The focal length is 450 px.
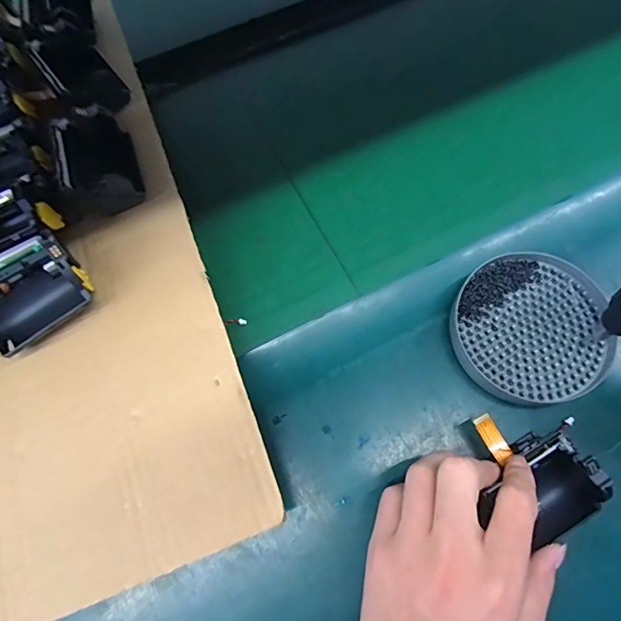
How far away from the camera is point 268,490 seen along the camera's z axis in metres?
0.262

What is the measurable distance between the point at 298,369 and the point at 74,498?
0.161 m

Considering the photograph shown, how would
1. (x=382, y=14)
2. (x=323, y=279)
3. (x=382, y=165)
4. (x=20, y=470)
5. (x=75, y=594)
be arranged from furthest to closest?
(x=382, y=14), (x=382, y=165), (x=323, y=279), (x=20, y=470), (x=75, y=594)

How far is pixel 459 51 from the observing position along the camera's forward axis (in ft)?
1.991

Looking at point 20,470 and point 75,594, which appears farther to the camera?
point 20,470

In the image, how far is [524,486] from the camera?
0.244 metres

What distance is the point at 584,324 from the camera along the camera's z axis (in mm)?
334

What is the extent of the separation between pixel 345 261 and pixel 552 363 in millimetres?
178

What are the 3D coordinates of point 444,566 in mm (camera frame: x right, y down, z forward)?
(69, 131, 227)

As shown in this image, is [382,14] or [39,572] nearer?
[39,572]

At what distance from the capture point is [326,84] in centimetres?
57.8

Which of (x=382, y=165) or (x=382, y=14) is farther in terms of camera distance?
(x=382, y=14)

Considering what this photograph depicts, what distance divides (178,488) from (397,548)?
0.129 metres

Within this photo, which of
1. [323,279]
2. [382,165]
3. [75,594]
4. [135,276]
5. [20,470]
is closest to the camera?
[75,594]

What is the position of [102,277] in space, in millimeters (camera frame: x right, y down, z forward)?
(-147, -23, 325)

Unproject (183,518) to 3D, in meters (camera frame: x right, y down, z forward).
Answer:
(-0.072, 0.118, 0.255)

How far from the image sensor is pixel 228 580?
292mm

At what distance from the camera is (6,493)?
268 mm

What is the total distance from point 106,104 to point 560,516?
1.458 feet

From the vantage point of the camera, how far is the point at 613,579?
0.291 meters

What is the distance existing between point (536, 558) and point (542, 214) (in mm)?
261

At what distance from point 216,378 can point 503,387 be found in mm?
201

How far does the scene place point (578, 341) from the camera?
0.329 m
